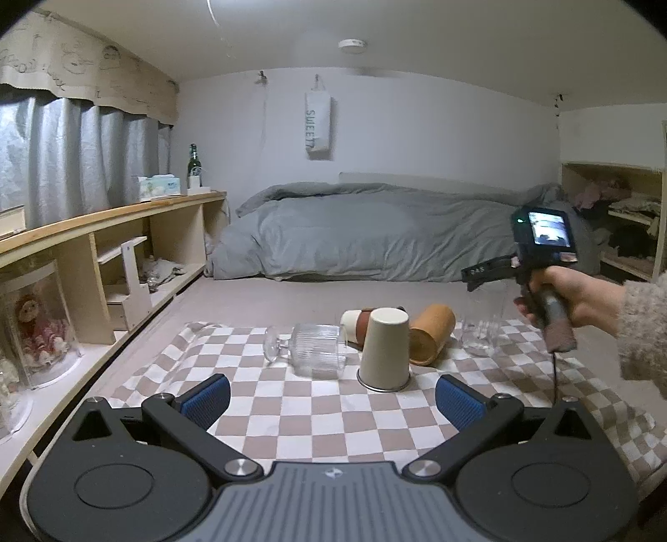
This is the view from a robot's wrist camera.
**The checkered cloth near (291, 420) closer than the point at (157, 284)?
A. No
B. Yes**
B

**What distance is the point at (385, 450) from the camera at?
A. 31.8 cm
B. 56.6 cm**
A

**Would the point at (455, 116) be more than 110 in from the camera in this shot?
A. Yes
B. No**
B

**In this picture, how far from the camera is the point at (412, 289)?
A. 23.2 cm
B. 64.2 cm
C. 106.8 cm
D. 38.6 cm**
C

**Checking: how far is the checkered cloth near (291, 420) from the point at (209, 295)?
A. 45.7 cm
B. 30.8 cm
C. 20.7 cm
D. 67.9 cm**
D

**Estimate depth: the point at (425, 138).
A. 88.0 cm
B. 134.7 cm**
B

